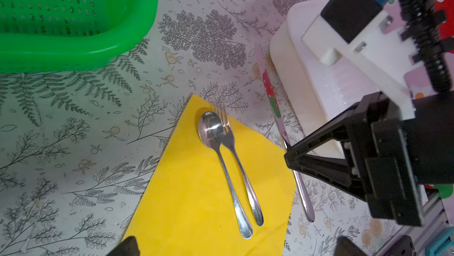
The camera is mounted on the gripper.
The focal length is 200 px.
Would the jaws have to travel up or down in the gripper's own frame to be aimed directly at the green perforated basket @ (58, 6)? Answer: Up.
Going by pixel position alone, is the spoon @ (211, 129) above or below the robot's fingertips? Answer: Above.
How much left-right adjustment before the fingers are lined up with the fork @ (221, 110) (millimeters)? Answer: 21 mm left.
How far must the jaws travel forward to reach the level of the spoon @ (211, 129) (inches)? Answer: Approx. 7 in.
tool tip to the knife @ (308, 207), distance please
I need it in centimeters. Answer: Approx. 26 cm.
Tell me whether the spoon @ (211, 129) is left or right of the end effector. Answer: Left.
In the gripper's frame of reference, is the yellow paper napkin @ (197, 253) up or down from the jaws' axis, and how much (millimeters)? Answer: 136 mm down.
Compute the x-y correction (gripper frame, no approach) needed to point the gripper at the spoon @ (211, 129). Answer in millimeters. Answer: 33 mm left / 28 mm down.
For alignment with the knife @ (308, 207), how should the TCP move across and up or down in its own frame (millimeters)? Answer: 115 mm right / 154 mm down.
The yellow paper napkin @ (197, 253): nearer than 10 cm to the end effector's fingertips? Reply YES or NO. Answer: NO.
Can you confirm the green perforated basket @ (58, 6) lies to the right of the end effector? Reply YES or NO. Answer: NO.
